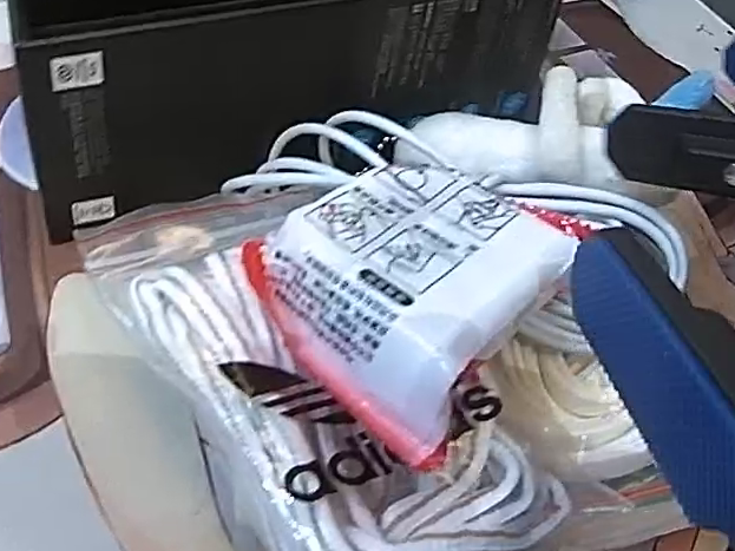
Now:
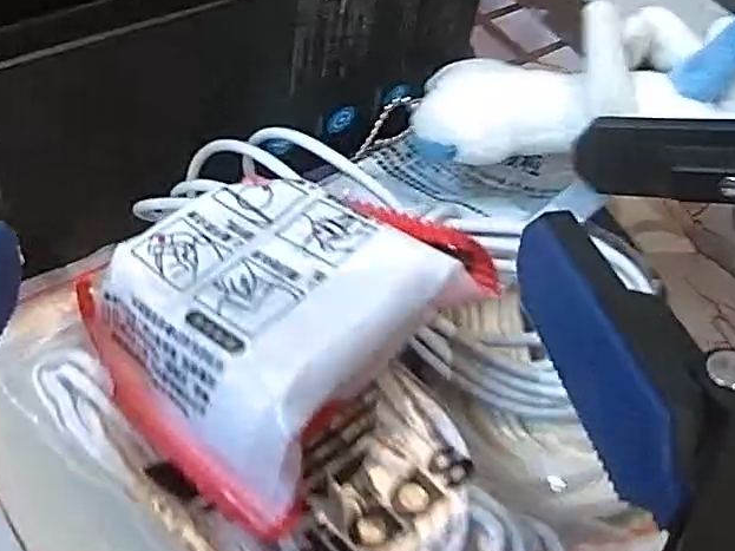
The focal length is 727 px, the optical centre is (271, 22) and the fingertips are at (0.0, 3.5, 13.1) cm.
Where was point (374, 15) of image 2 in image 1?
[454, 34]
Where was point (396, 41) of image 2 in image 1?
[472, 62]
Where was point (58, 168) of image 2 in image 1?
[157, 135]
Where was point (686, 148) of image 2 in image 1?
[702, 137]
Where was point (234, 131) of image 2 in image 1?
[316, 116]
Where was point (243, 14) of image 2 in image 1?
[340, 13]
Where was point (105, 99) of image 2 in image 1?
[211, 73]
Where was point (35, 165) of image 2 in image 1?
[138, 129]
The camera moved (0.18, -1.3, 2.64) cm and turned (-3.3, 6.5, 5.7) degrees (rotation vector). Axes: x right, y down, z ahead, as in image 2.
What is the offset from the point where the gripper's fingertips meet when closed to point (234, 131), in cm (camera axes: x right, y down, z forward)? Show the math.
Same point in image 1: (316, 116)
Lens distortion: small
Without the rotation = (316, 116) rotated by (3.3, -6.5, -5.7) degrees = (241, 73)
Disparity in y = 73 - 131 = -58 px
Pixels from centre = 73 - 22 = 51 px
Depth = (focal length · move down - pixels from centre · move ahead) / disparity = (727 · (-1.3) - 51 · 2.64) / (-58) = (-945.1 - 134.64) / (-58) = -1079.74 / (-58) = 18.6 cm
Right of the camera = (x - centre x) · depth / focal length = (234 - 271) · 18.6 / 727 = -0.9 cm
Down from the camera = (y - centre y) · depth / focal length = (131 - 22) · 18.6 / 727 = 2.8 cm
From the fingertips = (right, down, depth) - fingertips = (-0.9, 2.8, 18.6) - (0.0, 3.5, 13.1) = (-0.9, -0.7, 5.5) cm
Between the fingers? no
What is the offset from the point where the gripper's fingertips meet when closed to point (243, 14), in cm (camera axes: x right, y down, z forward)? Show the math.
Same point in image 1: (340, 13)
Lens distortion: small
Without the rotation = (340, 13) rotated by (3.3, -6.5, -5.7) degrees = (254, -32)
Disparity in y = -32 - 14 = -46 px
Pixels from centre = -32 - 22 = -54 px
Depth = (focal length · move down - pixels from centre · move ahead) / disparity = (727 · (-1.3) - (-54) · 2.64) / (-46) = (-945.1 - (-142.56)) / (-46) = -802.54 / (-46) = 17.4 cm
Right of the camera = (x - centre x) · depth / focal length = (243 - 271) · 17.4 / 727 = -0.7 cm
Down from the camera = (y - centre y) · depth / focal length = (14 - 22) · 17.4 / 727 = -0.2 cm
From the fingertips = (right, down, depth) - fingertips = (-0.7, -0.2, 17.4) - (0.0, 3.5, 13.1) = (-0.7, -3.7, 4.3) cm
Between the fingers? no
